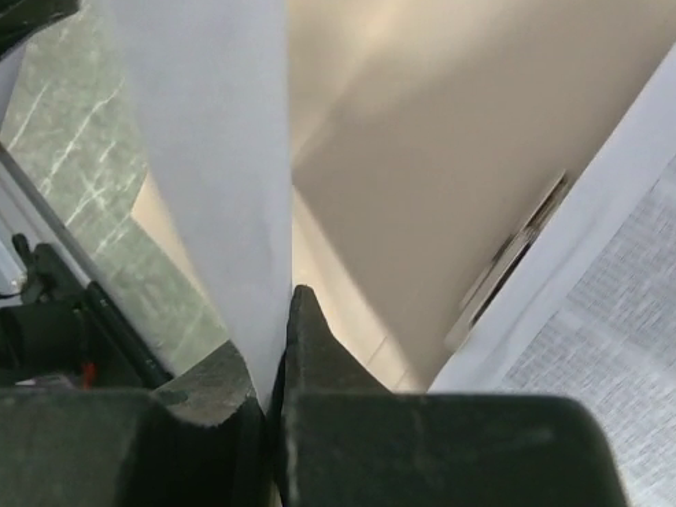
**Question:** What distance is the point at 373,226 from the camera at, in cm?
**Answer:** Roughly 30.9 centimetres.

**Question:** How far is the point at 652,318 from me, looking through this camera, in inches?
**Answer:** About 9.3 inches.

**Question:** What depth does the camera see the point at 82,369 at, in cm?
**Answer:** About 44.7 centimetres from the camera.

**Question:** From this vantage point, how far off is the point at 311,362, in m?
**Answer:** Around 0.091 metres.

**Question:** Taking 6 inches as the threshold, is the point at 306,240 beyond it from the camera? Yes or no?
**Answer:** yes

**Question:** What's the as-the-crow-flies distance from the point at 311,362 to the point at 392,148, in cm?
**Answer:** Looks like 22.7 centimetres.

